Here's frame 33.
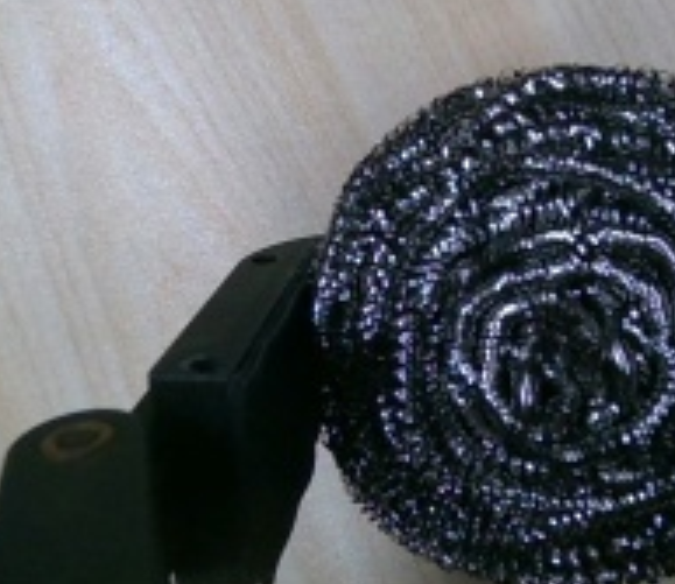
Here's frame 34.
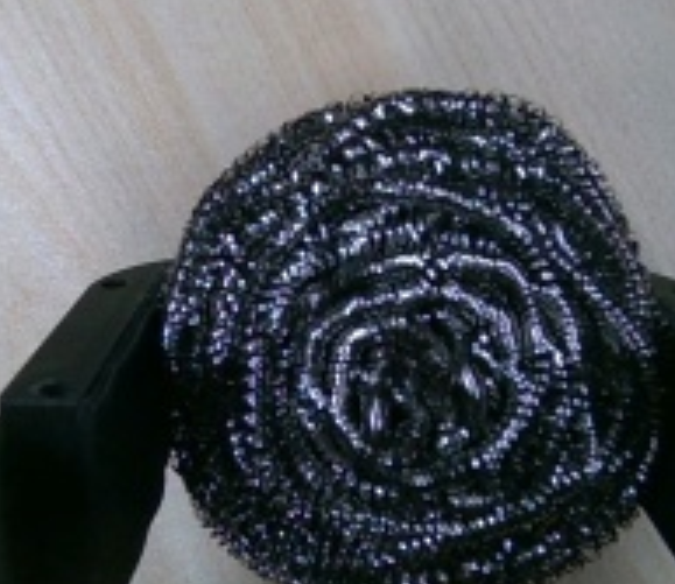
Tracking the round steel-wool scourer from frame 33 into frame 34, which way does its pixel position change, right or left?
left
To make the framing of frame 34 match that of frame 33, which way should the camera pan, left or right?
left
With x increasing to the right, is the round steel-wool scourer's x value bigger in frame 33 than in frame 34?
yes
